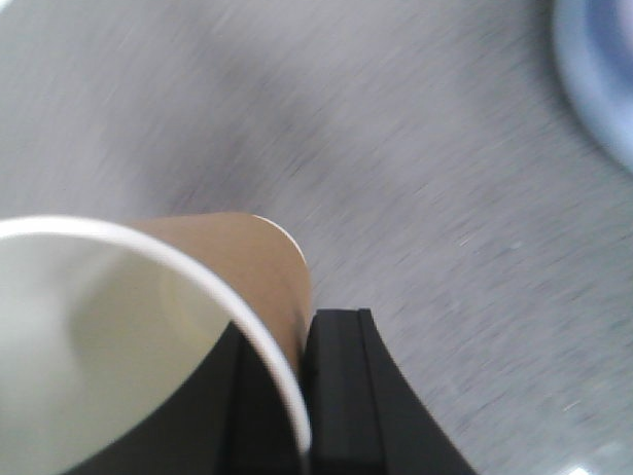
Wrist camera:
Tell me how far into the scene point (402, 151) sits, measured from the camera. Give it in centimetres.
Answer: 32.8
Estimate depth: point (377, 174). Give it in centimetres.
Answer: 33.0
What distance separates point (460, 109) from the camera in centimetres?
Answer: 32.2
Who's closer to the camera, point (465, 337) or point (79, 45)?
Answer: point (465, 337)
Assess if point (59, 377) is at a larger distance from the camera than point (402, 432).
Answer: yes
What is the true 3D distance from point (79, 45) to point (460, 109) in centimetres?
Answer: 30.0
